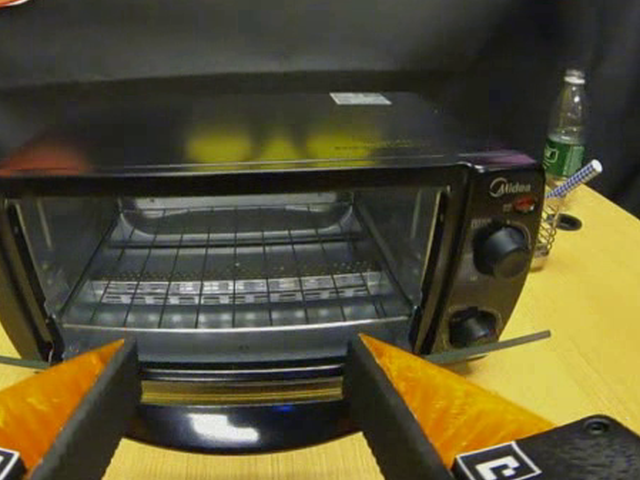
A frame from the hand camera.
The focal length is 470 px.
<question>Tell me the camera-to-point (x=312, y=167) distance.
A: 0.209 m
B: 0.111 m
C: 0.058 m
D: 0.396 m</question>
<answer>A</answer>
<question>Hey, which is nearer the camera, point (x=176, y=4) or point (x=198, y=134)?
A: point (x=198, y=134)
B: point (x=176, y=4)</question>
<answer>A</answer>
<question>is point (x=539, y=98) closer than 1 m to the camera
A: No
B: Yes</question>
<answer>B</answer>
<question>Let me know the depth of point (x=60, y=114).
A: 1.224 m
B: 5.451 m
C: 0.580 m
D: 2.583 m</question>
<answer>C</answer>
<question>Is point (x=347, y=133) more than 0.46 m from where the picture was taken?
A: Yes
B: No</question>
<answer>B</answer>
